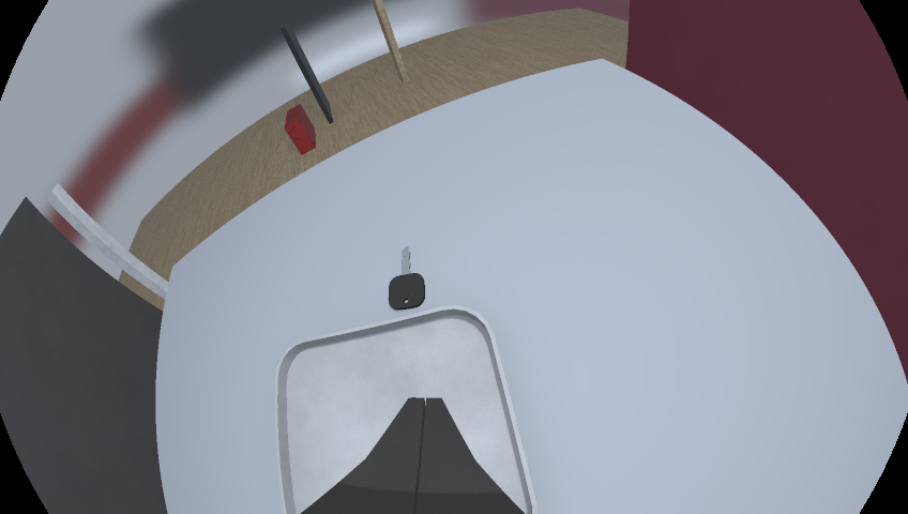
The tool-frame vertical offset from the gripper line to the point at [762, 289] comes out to 1.3 cm up.
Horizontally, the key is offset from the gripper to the left.
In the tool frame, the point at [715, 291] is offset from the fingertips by 20.6 cm right, 0.8 cm up and 5.7 cm forward.
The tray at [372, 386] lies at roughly 17.9 cm from the camera.
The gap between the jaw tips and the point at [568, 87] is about 40.4 cm.
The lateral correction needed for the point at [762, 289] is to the right.
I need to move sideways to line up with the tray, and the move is 4.2 cm left.
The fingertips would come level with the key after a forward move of 11.6 cm.
